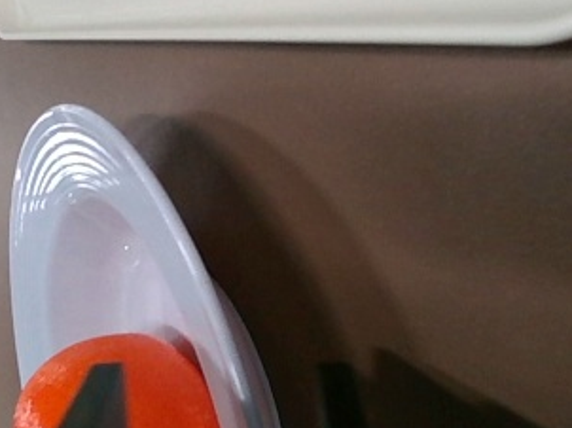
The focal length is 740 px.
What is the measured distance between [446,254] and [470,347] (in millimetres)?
18

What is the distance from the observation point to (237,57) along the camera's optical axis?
0.200m

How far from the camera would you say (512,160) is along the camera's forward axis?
5.09 inches

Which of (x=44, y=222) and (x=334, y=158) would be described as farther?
(x=44, y=222)

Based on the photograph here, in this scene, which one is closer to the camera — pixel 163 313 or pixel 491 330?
pixel 491 330

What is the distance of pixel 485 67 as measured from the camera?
0.130m

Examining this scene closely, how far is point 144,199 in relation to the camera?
18.6 cm

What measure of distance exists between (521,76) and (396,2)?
0.031m

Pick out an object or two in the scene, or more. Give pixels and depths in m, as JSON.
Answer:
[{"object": "plate", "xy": [78, 226], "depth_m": 0.271}]

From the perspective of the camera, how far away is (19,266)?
0.309 metres

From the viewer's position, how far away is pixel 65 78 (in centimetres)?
33.1

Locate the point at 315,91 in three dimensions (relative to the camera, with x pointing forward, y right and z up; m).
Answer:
(0.174, 0.007, 0.029)

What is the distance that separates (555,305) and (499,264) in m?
0.013

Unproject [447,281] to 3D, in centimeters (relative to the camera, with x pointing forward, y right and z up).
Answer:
(14.9, 3.2, -1.3)

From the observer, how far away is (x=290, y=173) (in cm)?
18.9

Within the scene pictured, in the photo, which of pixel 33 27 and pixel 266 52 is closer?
pixel 266 52

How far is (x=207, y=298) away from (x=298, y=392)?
0.054 m

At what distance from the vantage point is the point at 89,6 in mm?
279
